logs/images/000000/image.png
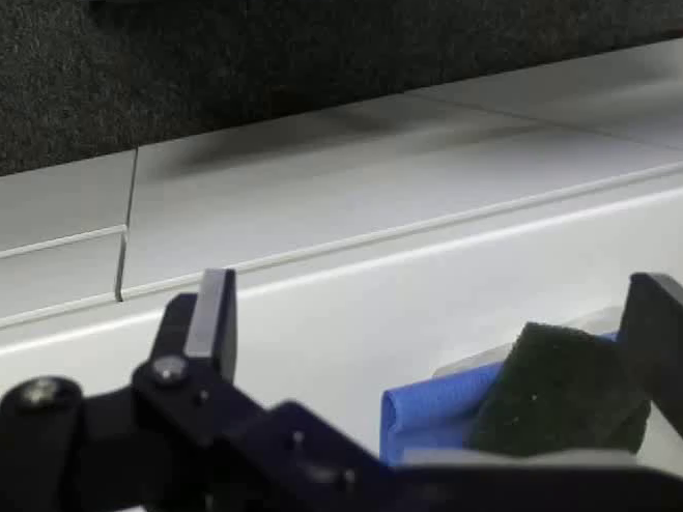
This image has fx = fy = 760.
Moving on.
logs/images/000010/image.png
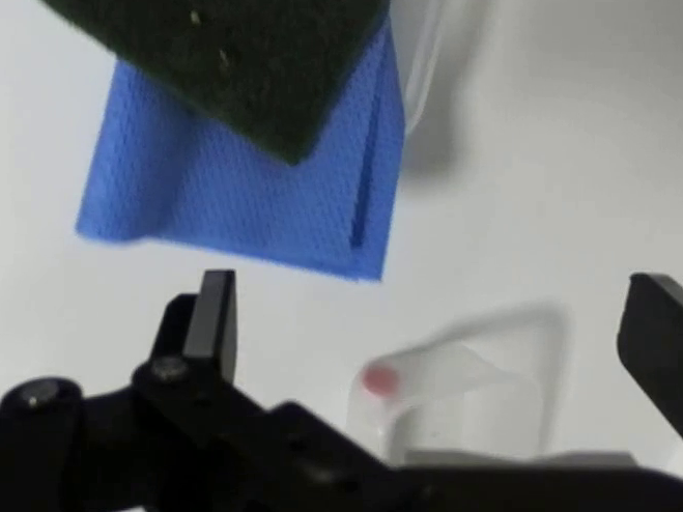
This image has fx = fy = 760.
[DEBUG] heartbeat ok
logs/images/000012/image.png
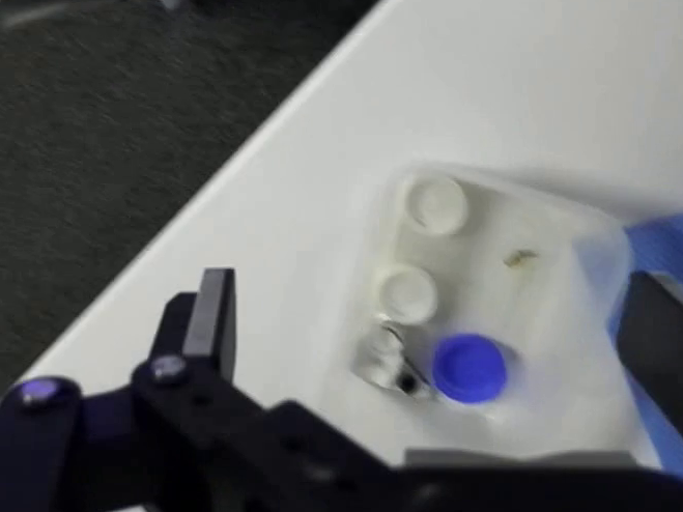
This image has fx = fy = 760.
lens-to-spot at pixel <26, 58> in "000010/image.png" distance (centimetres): 29.3
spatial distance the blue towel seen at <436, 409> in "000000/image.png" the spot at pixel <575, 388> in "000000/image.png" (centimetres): 8.0
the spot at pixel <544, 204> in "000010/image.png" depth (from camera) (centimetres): 44.3
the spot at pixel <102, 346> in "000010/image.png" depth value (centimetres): 35.8
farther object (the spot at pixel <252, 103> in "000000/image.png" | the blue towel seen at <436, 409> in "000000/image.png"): spot at pixel <252, 103> in "000000/image.png"
